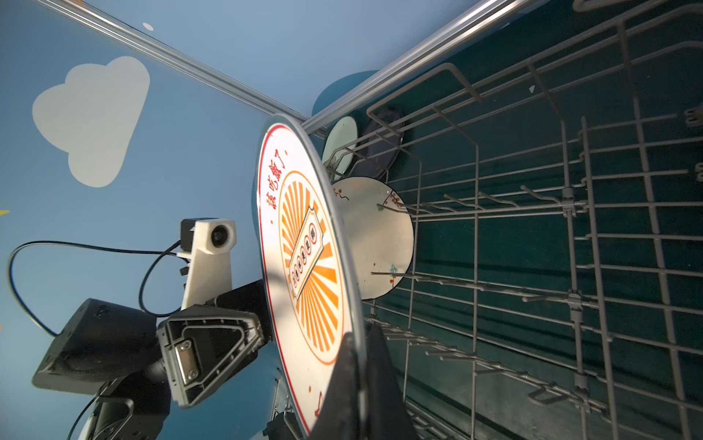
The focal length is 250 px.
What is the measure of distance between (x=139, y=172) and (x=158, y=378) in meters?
0.547

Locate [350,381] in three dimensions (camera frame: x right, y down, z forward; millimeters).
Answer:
(-1, 44, 64)

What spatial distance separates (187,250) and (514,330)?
1.293 ft

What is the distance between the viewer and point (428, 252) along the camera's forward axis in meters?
0.447

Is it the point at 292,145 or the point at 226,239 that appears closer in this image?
the point at 292,145

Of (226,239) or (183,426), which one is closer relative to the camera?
(226,239)

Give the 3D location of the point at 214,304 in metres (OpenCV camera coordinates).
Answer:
(-0.124, 0.086, 0.219)

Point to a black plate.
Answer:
(380, 145)

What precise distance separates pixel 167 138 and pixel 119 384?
0.590 m

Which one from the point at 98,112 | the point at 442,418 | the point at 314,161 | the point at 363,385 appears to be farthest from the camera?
the point at 98,112

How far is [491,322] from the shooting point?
343 millimetres

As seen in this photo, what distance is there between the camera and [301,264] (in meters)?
0.150

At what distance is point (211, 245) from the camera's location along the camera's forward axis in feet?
0.740

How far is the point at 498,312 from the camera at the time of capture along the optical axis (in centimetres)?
33.9

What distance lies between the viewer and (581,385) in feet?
0.835

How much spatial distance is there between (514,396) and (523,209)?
22.1cm

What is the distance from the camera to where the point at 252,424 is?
742 mm

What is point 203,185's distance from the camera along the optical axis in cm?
69.9
